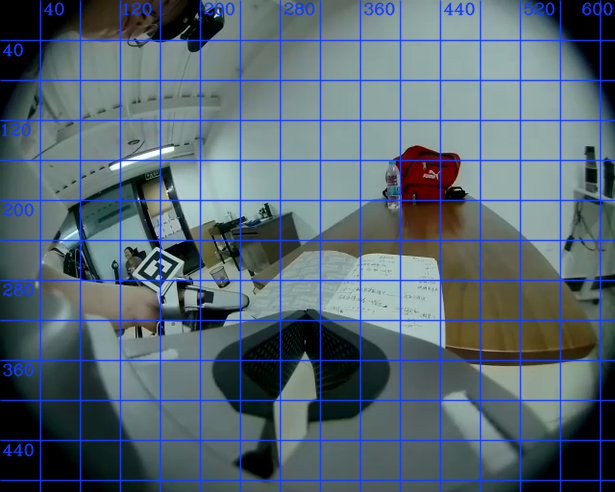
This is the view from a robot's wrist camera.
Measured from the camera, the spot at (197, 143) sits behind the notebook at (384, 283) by 222 centimeters.
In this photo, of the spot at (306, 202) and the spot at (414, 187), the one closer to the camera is the spot at (414, 187).
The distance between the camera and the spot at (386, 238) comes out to 35 centimeters.
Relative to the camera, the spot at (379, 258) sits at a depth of 26 centimeters.
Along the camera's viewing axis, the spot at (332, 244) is 41 centimeters out.
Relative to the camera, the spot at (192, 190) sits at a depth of 277 centimeters.
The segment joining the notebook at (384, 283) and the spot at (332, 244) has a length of 22 centimeters.
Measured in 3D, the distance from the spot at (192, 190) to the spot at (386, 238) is 396 centimeters.
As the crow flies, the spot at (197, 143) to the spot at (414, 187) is 402 centimeters.
